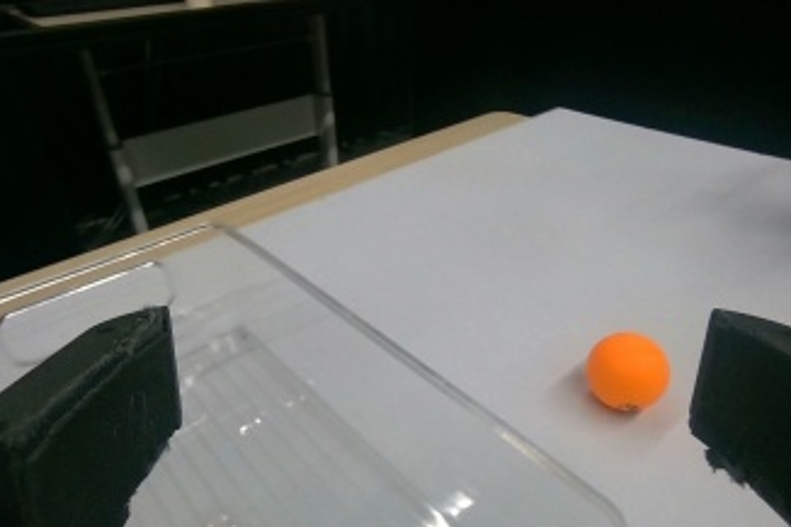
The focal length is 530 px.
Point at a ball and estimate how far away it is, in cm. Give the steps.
Position in the image: (629, 370)
Endpoints: (628, 331), (628, 411)
Span in pixels = 411 - 331 = 80 px
Actual span ≈ 4.1 cm
Depth = focal length · actual span / span in pixels = 530 · 4.1 / 80 = 27.2 cm
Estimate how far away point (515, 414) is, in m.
0.282
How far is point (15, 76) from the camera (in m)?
1.101
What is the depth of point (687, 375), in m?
0.301
